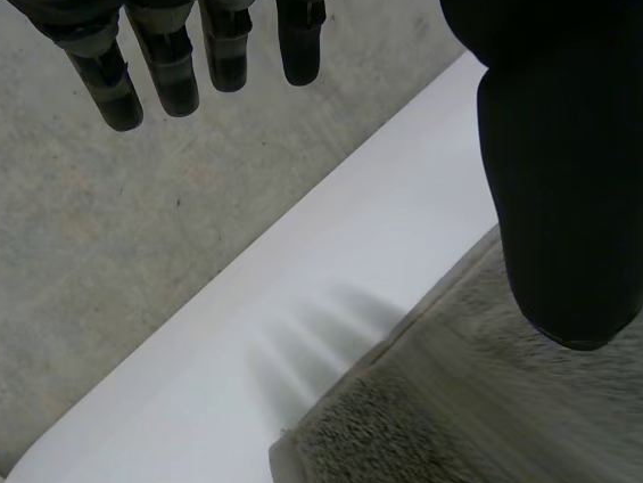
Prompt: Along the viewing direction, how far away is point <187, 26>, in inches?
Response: 20.4 in

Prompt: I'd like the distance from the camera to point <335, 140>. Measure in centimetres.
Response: 61.2 cm

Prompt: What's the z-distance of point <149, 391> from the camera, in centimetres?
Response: 41.7 cm

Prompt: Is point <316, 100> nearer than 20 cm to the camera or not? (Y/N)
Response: N

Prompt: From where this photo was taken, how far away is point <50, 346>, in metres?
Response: 0.506 m

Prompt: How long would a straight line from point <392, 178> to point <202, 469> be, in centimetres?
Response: 31.4 cm

